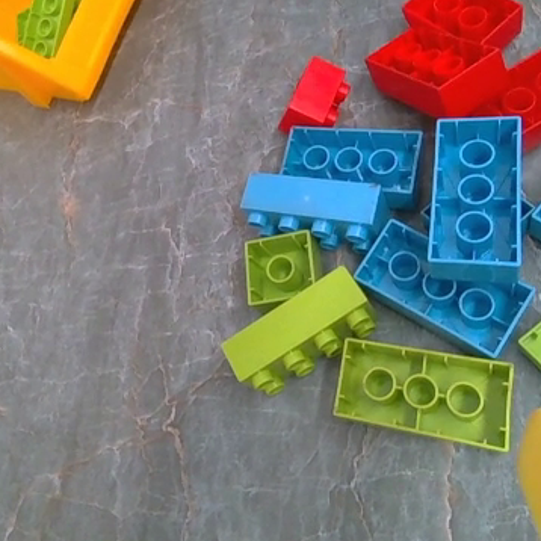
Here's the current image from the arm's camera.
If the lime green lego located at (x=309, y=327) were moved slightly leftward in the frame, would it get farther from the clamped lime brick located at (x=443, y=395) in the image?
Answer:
yes
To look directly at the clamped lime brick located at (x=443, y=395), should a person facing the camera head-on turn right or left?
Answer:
left
